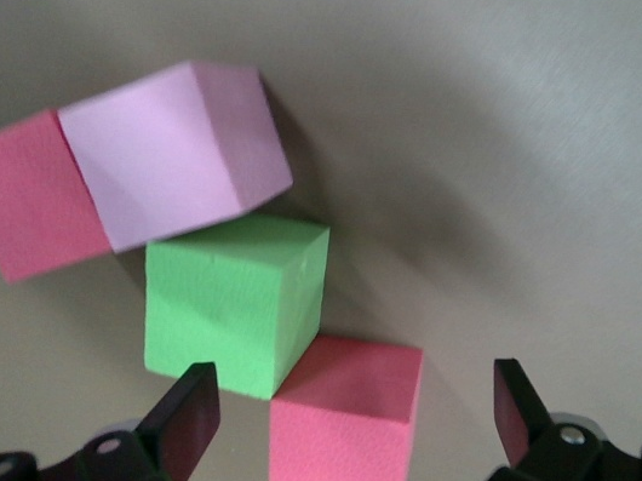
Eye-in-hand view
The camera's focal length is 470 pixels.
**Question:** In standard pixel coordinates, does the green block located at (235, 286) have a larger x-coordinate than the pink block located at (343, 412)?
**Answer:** no

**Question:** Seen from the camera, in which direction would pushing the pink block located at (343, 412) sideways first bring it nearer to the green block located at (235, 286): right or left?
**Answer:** left

